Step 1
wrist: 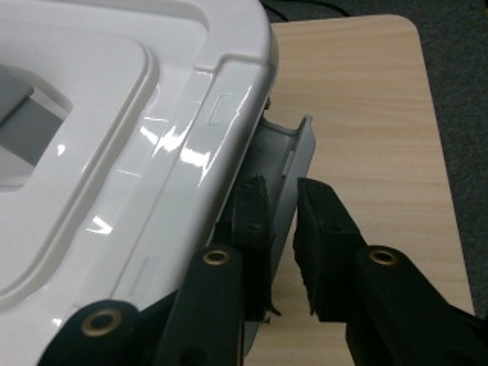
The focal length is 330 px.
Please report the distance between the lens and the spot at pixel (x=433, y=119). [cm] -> ~24.0 cm
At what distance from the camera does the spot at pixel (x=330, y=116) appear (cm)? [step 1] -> ~25.6 cm
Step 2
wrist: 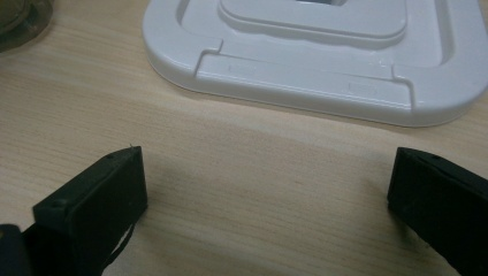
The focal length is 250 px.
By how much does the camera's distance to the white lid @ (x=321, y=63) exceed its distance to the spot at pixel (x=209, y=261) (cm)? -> ~3.5 cm
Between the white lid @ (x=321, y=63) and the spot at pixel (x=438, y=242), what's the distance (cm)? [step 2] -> ~8.8 cm
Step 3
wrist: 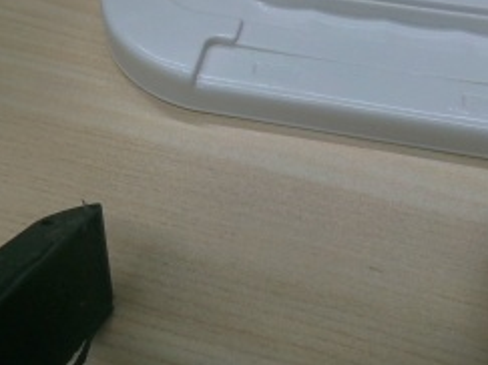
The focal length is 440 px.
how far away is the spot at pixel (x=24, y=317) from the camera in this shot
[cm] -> ~6.0 cm
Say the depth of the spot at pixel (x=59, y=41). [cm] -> ~14.0 cm
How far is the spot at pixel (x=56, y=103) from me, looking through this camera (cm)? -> ~12.9 cm
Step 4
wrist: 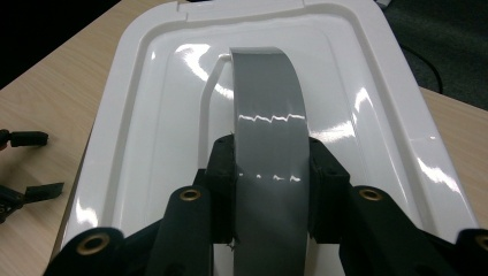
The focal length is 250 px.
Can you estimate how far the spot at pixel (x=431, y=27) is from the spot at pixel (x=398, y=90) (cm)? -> ~166.6 cm
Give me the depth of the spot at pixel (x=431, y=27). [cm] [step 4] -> ~136.3 cm
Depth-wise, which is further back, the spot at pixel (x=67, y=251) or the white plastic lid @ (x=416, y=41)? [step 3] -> the white plastic lid @ (x=416, y=41)
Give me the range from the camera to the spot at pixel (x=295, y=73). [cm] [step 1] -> ~28.2 cm
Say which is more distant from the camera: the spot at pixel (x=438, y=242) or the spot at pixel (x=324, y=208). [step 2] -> the spot at pixel (x=324, y=208)
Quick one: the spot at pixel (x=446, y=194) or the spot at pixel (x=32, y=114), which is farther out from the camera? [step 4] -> the spot at pixel (x=32, y=114)
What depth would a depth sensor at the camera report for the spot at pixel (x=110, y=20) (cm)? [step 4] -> ~52.4 cm
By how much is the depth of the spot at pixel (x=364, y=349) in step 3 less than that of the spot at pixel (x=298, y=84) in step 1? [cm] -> 18.5 cm
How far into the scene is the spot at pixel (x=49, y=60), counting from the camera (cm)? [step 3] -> ~13.7 cm
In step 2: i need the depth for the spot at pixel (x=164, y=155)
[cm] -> ~10.8 cm
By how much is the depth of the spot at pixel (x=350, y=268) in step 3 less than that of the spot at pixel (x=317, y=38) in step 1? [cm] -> 19.7 cm
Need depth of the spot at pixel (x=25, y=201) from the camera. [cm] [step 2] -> ~9.9 cm
